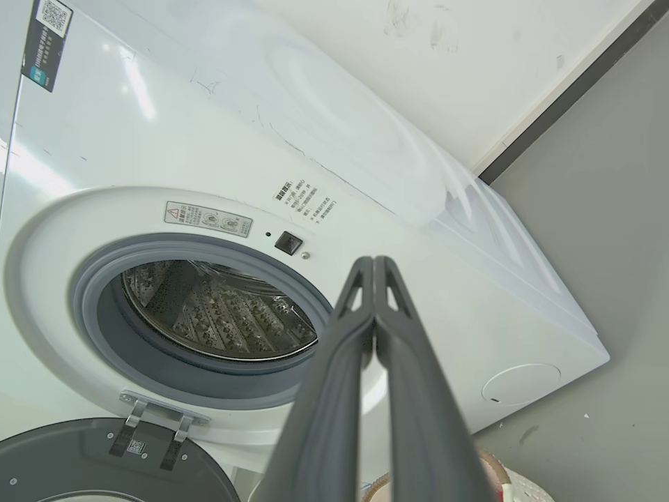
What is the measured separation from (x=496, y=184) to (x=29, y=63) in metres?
0.933

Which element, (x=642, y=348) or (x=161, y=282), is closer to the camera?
(x=642, y=348)

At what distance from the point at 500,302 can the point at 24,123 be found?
47.5cm

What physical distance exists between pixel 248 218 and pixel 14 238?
9.25 inches

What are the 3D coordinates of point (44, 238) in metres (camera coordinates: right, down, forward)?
(-0.298, -0.013, 0.377)

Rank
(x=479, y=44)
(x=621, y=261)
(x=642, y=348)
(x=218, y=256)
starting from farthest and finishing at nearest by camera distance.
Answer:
(x=479, y=44) → (x=621, y=261) → (x=642, y=348) → (x=218, y=256)

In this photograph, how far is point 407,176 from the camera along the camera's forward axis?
43.2cm

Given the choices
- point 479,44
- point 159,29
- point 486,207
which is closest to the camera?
point 159,29

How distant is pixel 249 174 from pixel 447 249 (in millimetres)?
200

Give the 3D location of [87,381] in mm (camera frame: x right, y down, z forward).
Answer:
(-368, 194, 542)

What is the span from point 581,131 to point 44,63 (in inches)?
35.69

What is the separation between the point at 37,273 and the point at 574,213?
852 mm

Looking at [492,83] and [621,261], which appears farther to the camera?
[492,83]

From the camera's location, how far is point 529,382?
1.544ft

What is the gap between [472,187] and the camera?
0.704m

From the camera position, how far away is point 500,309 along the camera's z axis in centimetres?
38.5

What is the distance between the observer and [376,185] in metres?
0.341

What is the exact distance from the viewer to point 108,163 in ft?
0.994

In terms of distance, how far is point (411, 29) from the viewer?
2.429ft

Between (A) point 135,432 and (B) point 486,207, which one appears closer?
(A) point 135,432

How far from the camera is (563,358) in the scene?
43.8 centimetres

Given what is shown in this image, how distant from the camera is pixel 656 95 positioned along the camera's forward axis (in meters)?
0.586

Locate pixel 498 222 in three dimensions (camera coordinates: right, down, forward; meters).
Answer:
(0.300, -0.053, 0.605)
